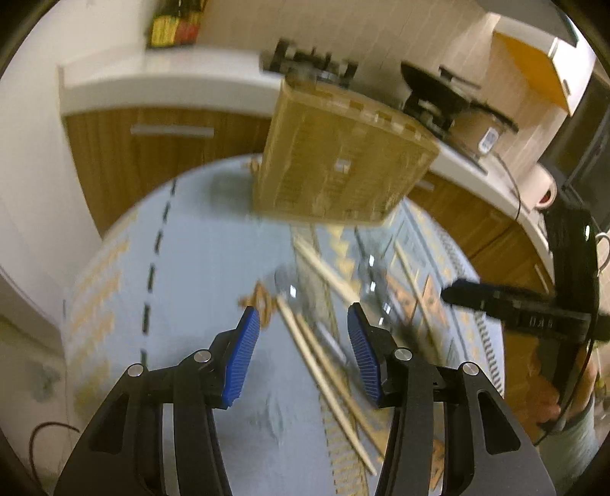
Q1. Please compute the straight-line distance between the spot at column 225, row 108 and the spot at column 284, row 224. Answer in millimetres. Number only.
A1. 192

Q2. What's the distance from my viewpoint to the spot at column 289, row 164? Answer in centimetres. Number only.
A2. 21.1

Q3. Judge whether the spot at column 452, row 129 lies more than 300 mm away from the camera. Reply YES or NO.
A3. YES

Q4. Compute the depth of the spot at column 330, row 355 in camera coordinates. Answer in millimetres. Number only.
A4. 197

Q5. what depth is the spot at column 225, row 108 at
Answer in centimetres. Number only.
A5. 27.1

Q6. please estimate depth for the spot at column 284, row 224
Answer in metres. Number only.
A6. 0.269

